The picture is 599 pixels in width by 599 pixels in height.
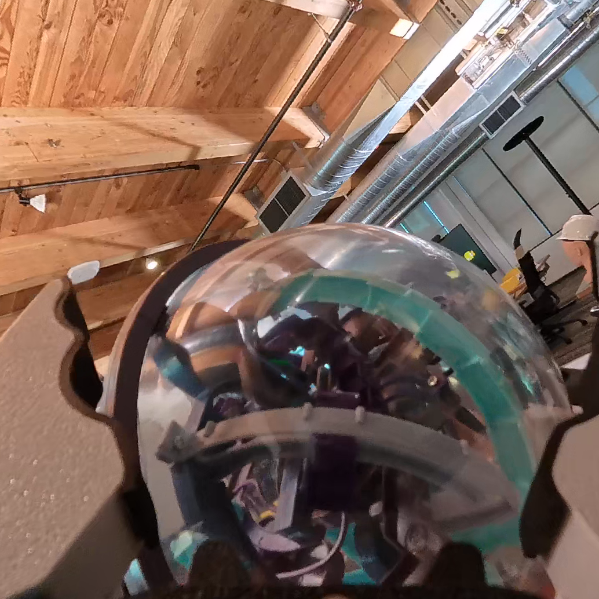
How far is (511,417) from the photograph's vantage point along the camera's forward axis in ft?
0.39

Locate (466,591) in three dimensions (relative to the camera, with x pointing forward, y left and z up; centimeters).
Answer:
(5.2, -1.9, -3.4)

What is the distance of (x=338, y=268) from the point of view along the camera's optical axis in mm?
142

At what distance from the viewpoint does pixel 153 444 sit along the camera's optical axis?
0.12 meters

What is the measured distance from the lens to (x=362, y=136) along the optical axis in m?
3.88

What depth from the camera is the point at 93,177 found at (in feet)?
11.82

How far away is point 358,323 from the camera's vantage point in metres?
0.13

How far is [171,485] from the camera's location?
12.0 centimetres

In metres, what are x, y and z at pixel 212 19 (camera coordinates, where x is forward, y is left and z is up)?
(3.037, 0.525, 1.763)

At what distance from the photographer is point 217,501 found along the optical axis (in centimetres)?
11.9

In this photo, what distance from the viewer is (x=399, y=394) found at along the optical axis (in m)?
0.12

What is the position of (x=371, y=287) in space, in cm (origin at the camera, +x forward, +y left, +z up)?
(13.5, -2.2, 0.3)
